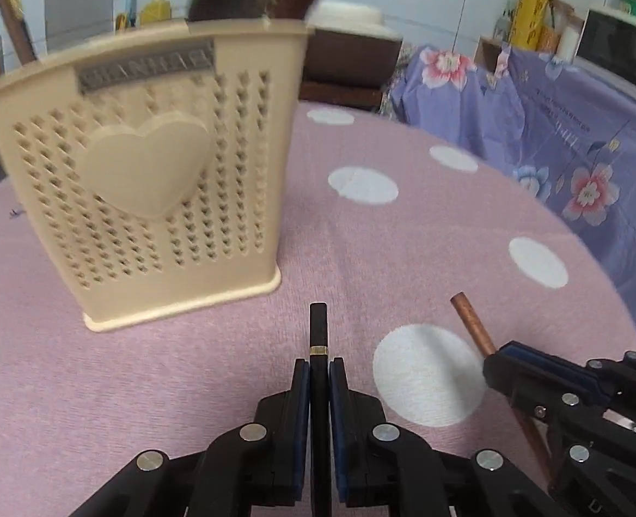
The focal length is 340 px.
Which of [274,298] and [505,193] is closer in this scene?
[274,298]

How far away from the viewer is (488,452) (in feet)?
0.206

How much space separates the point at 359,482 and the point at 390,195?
281 millimetres

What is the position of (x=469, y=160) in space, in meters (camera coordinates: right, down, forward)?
(0.210, -0.139, 0.420)

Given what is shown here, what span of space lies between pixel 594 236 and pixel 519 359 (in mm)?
657

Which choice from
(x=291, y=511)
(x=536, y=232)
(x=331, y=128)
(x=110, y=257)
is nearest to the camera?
(x=291, y=511)

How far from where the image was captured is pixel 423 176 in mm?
355

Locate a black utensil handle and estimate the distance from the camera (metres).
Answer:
(317, 327), 0.135 metres

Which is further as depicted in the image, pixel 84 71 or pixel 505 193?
pixel 505 193

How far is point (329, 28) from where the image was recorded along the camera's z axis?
527 millimetres

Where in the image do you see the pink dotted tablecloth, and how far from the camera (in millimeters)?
(373, 245), 255 millimeters

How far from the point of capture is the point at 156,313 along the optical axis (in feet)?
0.595

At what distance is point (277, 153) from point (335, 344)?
0.109 meters

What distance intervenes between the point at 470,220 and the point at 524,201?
128mm

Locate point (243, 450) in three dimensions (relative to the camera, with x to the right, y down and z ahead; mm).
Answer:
(-18, 45, 69)

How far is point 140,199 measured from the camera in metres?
0.131

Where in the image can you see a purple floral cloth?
(618,163)

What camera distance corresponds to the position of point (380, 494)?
62 mm

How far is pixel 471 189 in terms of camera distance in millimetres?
353

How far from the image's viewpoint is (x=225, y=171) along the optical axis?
0.473ft

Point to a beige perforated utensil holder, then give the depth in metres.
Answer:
(145, 174), 0.124 metres
